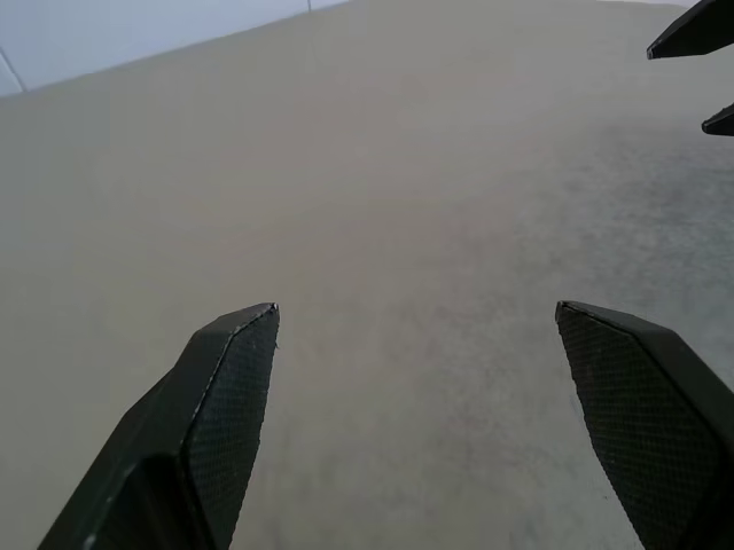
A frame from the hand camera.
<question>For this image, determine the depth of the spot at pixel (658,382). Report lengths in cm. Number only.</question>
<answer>7</answer>
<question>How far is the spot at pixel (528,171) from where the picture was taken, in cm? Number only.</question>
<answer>27</answer>
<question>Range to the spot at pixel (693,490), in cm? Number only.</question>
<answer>6</answer>
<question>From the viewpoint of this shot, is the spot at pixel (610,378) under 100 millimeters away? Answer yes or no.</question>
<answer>yes</answer>
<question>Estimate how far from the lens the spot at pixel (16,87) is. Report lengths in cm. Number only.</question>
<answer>48</answer>
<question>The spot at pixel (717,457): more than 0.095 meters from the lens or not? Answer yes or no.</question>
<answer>no</answer>
